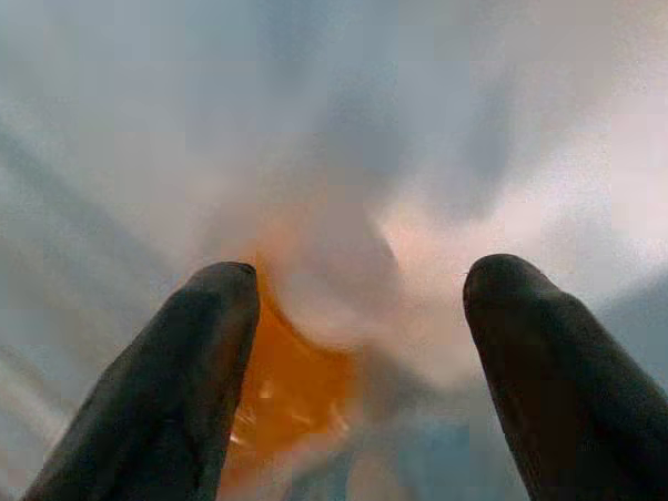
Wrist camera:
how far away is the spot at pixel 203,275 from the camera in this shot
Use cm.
That's 8.8 cm.
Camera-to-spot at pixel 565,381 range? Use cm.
Approximately 6.4 cm.
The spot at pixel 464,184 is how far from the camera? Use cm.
That's 11.2 cm.
